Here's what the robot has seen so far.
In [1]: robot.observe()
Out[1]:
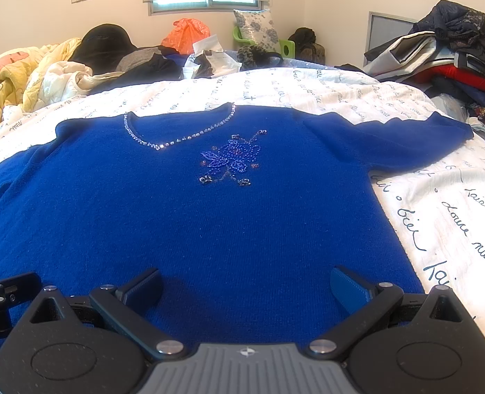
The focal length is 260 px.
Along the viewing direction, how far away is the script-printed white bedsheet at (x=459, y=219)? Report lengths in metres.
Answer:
0.176 m.
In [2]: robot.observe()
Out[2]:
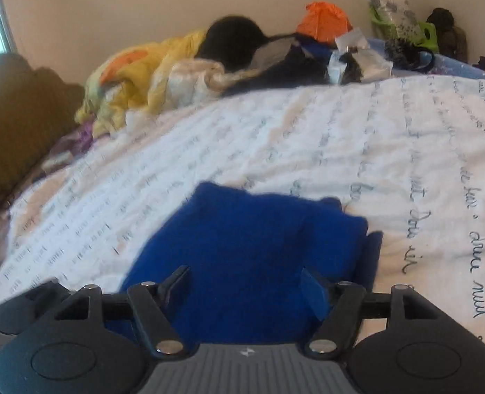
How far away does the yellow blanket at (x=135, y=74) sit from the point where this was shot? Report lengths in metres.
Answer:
0.802 m.
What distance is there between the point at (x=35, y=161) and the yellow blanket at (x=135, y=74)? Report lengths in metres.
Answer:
0.849 m.
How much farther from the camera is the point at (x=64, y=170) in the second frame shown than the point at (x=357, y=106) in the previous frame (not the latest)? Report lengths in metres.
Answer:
0.165 m.
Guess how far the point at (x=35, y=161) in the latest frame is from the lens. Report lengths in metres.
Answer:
1.093 m.
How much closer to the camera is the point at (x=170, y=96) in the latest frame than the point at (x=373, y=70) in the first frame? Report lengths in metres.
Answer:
0.689 m.
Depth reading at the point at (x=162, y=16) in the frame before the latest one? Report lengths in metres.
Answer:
1.744 m.
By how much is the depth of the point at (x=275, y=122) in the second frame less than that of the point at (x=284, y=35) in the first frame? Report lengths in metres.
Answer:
1.924 m.
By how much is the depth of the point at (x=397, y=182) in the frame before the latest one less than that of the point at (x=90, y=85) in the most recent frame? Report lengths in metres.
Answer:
0.634 m.
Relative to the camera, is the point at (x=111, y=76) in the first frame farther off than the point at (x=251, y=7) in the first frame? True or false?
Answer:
False.
